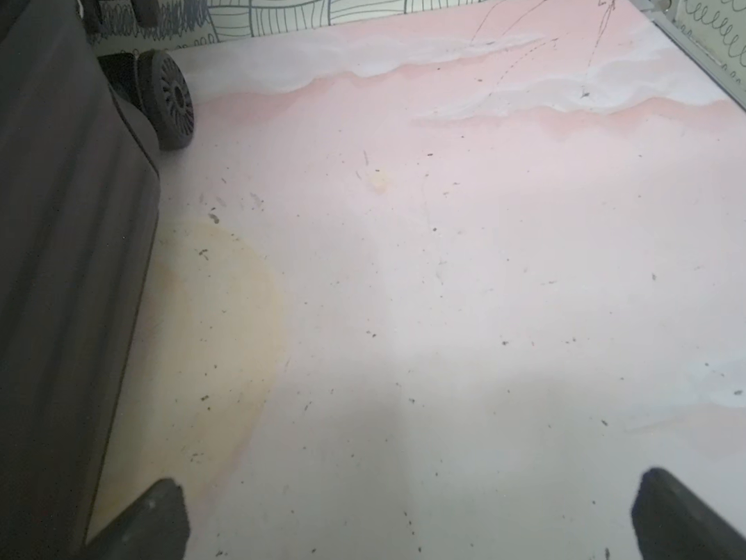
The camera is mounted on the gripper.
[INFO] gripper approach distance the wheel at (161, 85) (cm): 20.5
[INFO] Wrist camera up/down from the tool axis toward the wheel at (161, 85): up
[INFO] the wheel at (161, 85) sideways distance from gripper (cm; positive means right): -13.7
